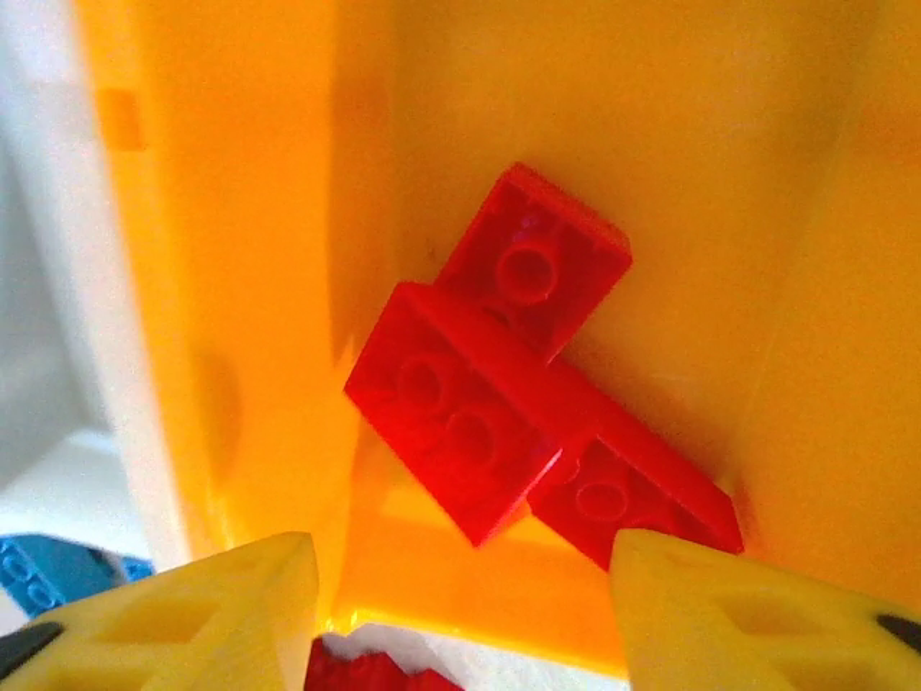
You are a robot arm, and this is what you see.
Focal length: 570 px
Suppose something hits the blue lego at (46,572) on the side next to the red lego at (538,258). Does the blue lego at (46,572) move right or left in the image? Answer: left
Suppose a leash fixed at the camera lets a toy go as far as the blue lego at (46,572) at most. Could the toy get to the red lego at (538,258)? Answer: yes
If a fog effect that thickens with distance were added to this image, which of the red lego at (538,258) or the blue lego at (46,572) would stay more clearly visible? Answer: the red lego
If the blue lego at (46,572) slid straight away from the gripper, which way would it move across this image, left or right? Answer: left
